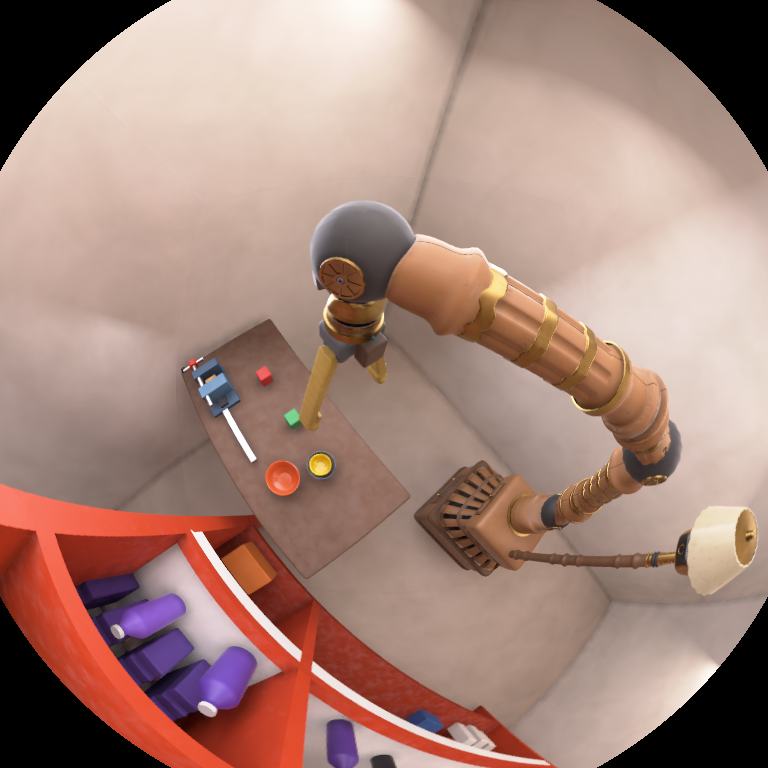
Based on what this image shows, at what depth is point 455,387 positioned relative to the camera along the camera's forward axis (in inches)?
73.78

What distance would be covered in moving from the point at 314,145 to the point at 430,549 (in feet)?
7.16

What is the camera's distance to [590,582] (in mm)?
1445

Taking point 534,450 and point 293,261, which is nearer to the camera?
point 293,261

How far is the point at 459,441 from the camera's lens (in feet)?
6.23

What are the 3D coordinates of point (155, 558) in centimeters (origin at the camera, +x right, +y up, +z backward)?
(-72.0, -55.0, -47.7)

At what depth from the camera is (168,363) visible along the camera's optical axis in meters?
0.89

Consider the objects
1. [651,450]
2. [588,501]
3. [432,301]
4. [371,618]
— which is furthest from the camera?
[371,618]

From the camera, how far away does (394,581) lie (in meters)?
1.38

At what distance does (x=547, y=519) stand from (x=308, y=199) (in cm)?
153.3

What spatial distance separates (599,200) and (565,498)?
1.05 m

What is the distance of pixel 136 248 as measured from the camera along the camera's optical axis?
47.0 centimetres

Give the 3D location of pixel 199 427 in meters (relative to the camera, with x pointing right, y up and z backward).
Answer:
(-1.180, -0.278, -1.393)

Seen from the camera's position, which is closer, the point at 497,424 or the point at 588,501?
the point at 588,501

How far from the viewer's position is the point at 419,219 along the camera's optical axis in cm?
126.5

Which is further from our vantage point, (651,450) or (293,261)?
(293,261)

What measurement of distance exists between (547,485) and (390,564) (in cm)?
123.1

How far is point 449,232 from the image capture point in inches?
46.50

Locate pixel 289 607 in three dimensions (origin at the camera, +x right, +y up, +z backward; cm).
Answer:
(-48.4, -114.5, -95.3)

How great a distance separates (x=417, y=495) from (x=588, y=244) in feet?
5.59

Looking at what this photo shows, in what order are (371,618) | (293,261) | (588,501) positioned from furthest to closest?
1. (371,618)
2. (293,261)
3. (588,501)

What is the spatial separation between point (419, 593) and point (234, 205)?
2.21 meters

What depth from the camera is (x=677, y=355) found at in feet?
1.86
